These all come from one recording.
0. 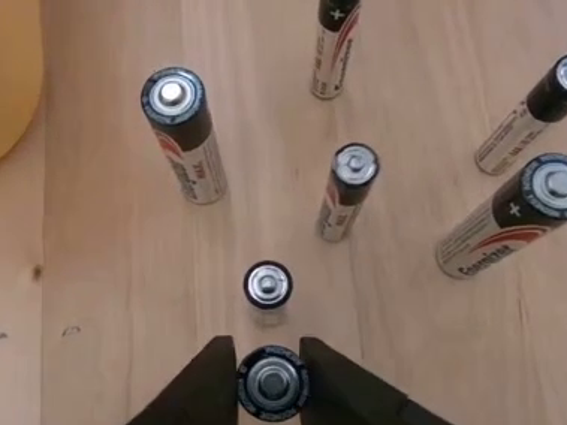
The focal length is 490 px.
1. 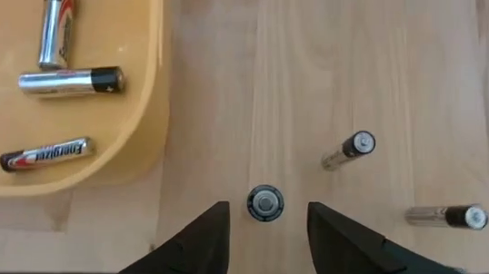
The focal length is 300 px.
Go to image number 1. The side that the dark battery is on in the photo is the left.
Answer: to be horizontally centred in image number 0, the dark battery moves right.
